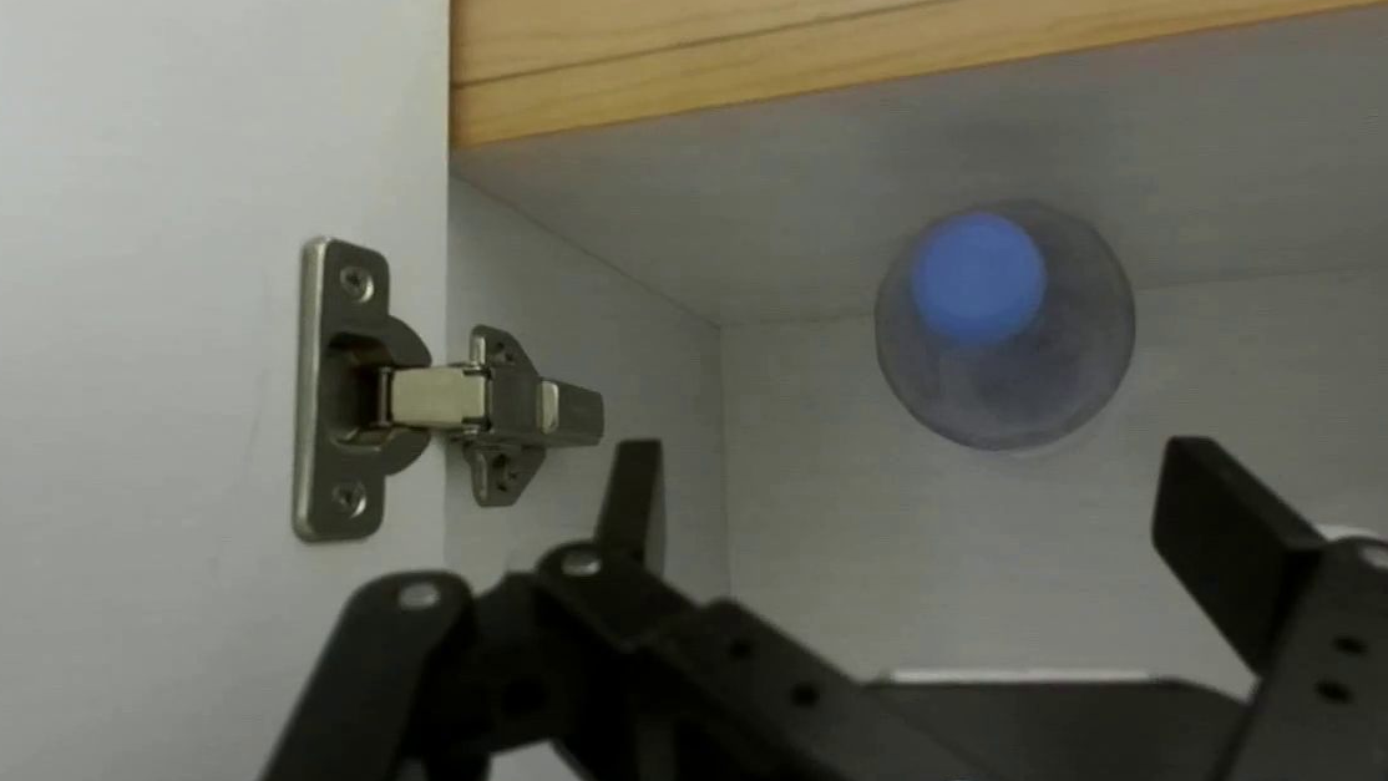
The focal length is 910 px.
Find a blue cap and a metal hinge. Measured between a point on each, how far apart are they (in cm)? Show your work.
Blue cap: at (981, 262), depth: about 21.4 cm
Metal hinge: at (376, 399), depth: about 20.7 cm
Difference in the image plane: about 14.2 cm
Depth difference = 21.4 - 20.7 = 0.7 cm
Distance = sqrt(difference in the image plane^2 + depth difference^2) = sqrt(14.2^2 + 0.7^2) = 14.2 cm
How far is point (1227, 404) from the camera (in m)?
0.43
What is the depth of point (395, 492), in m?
0.20
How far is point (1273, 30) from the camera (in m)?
0.19
